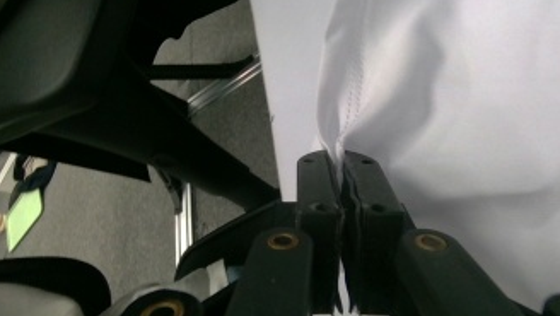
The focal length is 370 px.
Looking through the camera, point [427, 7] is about 13 cm away.
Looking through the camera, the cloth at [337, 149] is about 13 cm away.
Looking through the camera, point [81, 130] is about 30 cm away.
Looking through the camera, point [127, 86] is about 29 cm away.
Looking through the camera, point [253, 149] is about 109 cm away.
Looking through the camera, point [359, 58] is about 14 cm away.
